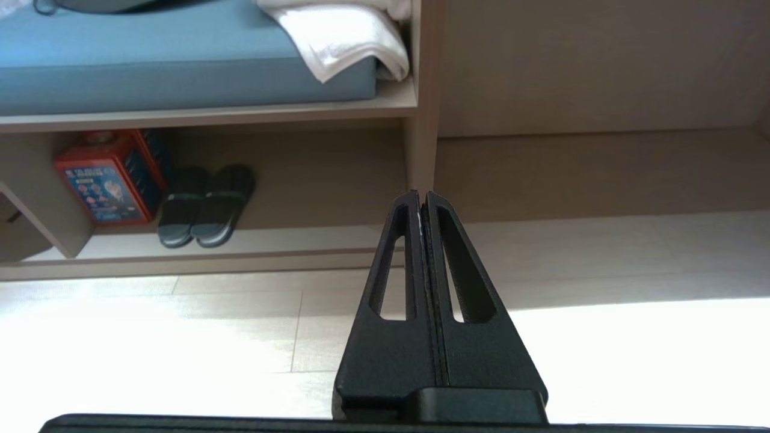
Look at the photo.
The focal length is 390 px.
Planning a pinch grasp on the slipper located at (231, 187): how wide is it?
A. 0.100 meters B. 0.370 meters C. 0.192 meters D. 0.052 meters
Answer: A
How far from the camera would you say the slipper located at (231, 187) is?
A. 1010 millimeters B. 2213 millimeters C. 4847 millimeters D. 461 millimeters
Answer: A
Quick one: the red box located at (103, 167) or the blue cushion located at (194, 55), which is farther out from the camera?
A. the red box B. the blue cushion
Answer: A
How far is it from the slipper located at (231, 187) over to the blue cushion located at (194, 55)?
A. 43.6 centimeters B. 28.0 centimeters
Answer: A
